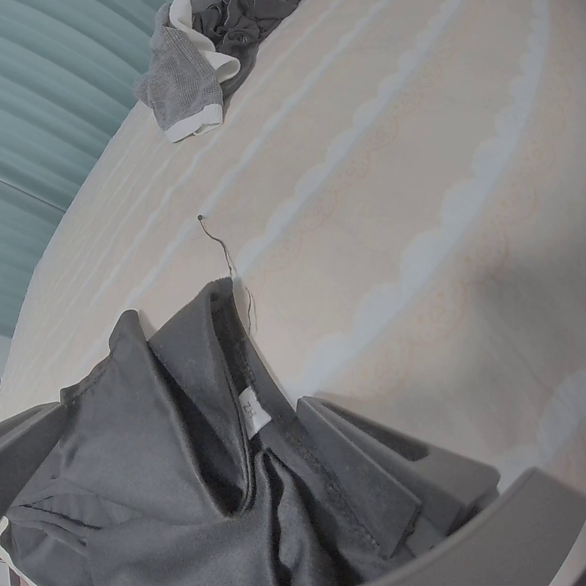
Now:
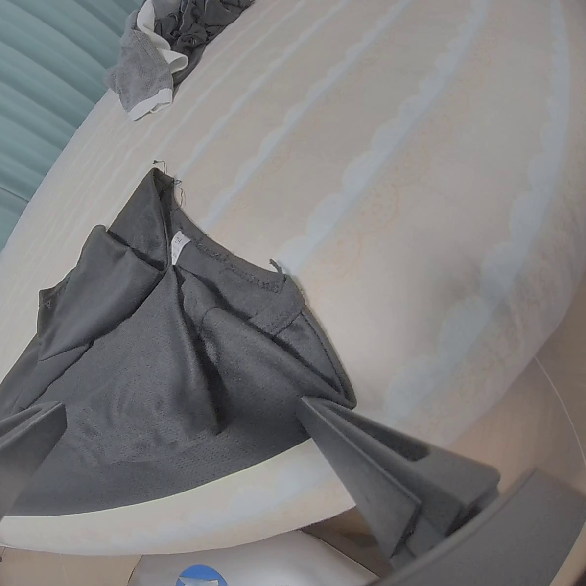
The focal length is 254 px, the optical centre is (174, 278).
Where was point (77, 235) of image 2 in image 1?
[109, 293]
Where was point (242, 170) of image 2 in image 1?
[367, 306]
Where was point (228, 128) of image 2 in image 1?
[329, 197]
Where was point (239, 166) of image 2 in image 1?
[359, 292]
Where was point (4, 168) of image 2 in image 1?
[38, 177]
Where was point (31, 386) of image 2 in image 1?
[58, 477]
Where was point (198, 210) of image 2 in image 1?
[284, 355]
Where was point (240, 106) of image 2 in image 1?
[345, 157]
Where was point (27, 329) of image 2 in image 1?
[55, 389]
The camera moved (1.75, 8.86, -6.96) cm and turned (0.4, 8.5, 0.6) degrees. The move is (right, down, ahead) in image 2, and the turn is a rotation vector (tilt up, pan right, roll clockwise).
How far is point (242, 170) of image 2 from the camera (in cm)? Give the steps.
Same point in image 1: (367, 306)
Lens distortion: too large to triangulate
Depth ≈ 17.0 cm
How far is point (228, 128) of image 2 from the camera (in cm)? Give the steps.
Same point in image 1: (329, 197)
Lens distortion: too large to triangulate
Depth ≈ 20.3 cm
